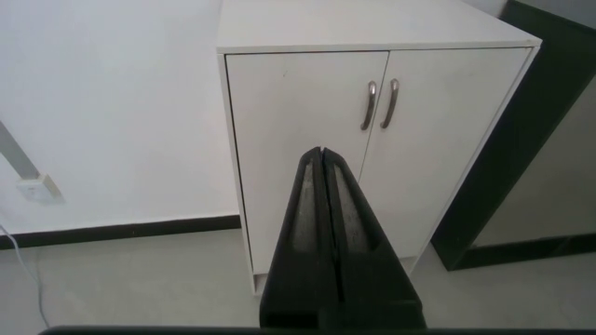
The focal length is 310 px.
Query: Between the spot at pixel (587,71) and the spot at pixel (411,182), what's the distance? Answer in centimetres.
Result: approx. 37 cm
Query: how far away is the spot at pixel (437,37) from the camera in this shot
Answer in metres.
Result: approx. 0.47 m
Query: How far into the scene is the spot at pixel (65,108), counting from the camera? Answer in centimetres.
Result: approx. 72 cm
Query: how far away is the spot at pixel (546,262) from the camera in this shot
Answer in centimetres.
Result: approx. 109 cm
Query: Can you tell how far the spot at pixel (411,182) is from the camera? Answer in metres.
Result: approx. 0.67 m
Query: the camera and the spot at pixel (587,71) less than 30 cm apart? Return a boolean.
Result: false
